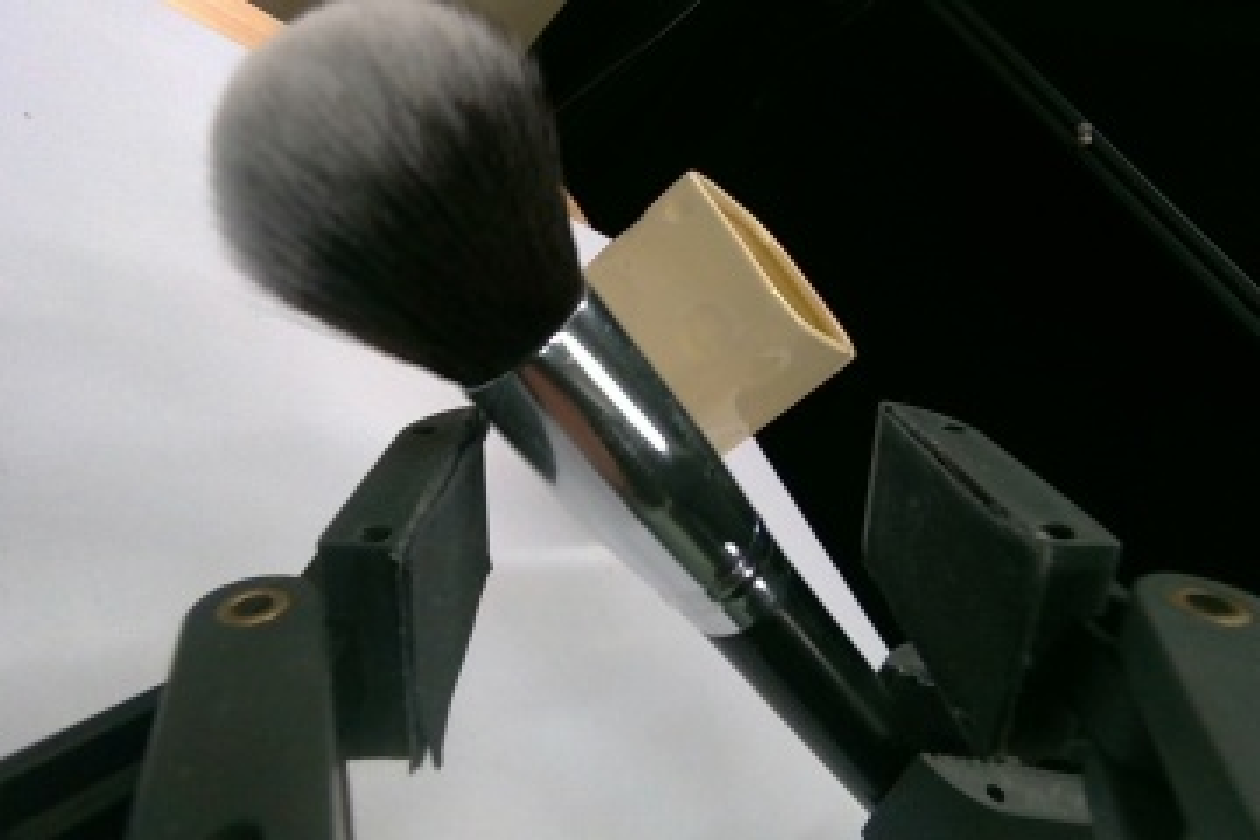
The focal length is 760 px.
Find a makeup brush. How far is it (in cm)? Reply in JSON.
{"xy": [383, 148], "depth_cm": 6.5}
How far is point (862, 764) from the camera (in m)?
0.10
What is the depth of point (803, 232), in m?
1.09
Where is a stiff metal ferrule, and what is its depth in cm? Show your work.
Location: (582, 411)
Edges: (593, 525), (701, 436)
Span in pixels = √((701 - 593)² + (525 - 436)²) = 140 px
True span ≈ 1.6 cm
Depth = focal length · true span / span in pixels = 760 · 1.6 / 140 = 8.7 cm
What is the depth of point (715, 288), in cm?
26.3
